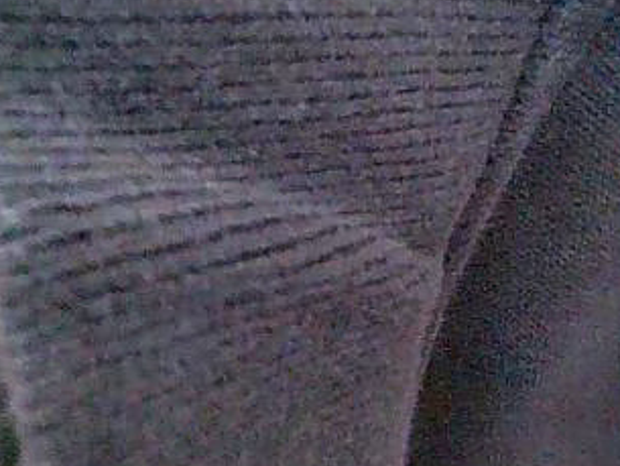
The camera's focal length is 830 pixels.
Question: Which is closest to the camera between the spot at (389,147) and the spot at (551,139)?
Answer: the spot at (389,147)

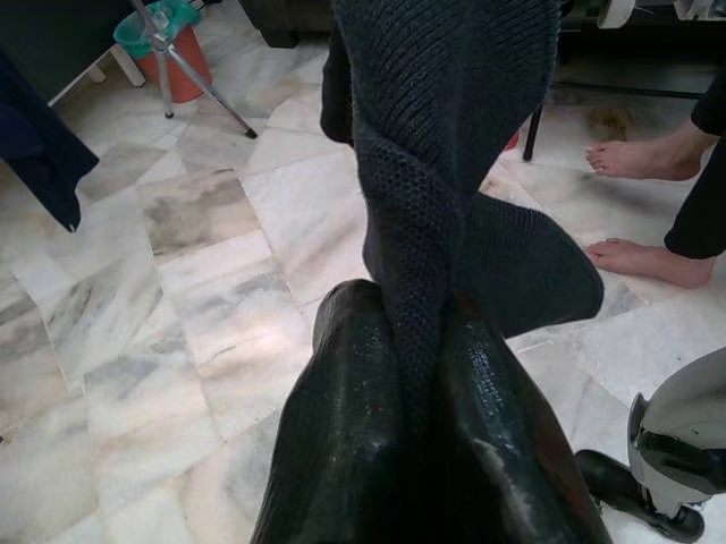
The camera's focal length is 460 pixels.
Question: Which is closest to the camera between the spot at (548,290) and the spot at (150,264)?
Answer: the spot at (548,290)

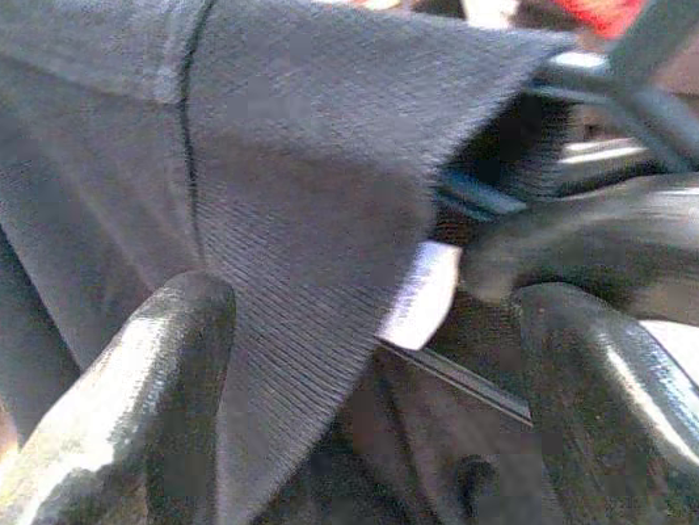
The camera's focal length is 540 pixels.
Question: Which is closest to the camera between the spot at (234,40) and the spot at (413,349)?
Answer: the spot at (234,40)

